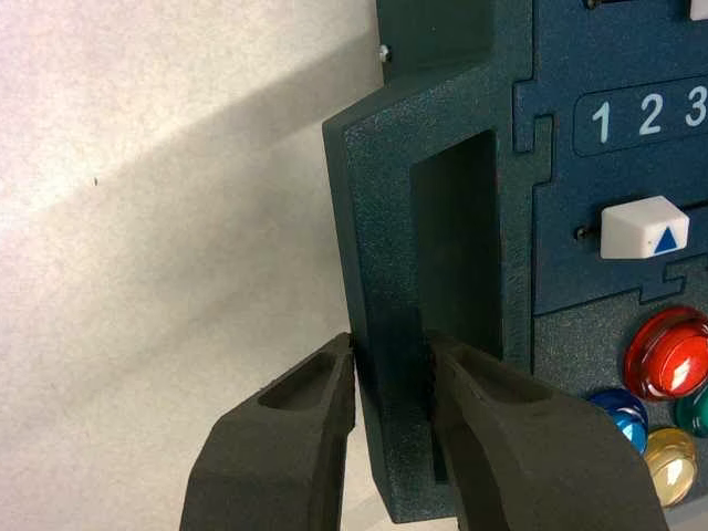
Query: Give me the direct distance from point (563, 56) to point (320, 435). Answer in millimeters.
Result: It's about 101 mm.
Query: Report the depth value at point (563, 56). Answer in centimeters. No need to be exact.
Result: Estimated at 11 cm.
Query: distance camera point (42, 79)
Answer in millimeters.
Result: It's roughly 156 mm from the lens.
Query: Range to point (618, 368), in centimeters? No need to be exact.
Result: Maybe 15 cm.
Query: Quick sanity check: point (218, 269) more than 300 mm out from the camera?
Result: no
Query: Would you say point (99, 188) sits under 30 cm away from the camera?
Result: yes
